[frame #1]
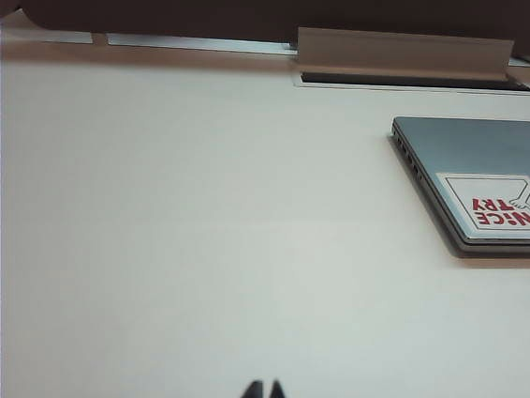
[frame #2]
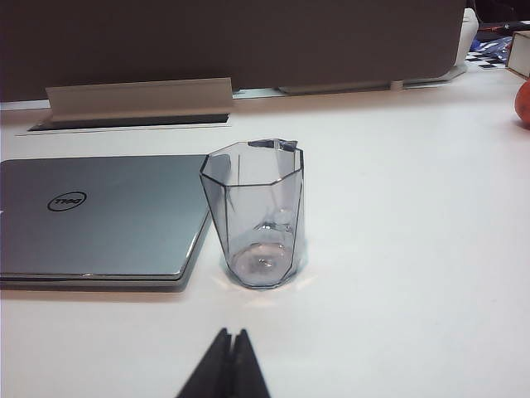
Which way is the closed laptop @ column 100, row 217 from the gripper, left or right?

left

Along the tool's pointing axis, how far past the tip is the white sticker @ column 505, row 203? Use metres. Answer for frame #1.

0.262

